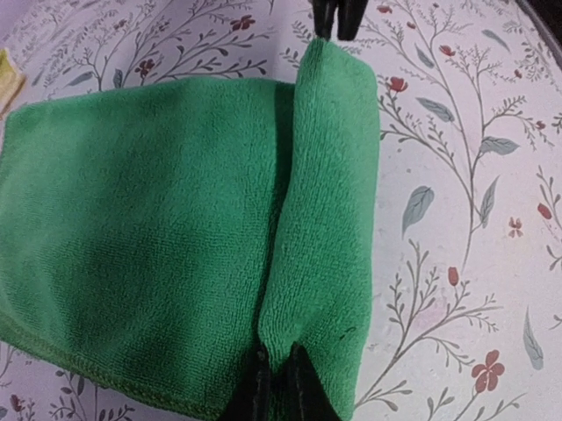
1. Does the spot at pixel (294,21) lie farther from the camera than the spot at pixel (358,196)? (yes/no)
Yes
2. Does the spot at pixel (387,144) lie farther from the camera than the spot at pixel (312,261)? (yes/no)
Yes
3. Does the spot at pixel (184,217) lie farther from the camera than the spot at pixel (413,12)? (yes/no)
No
4. How far into the scene is the spot at pixel (62,301), counting from the camera in millimetres? Tell me briefly.
Its depth is about 110 mm.
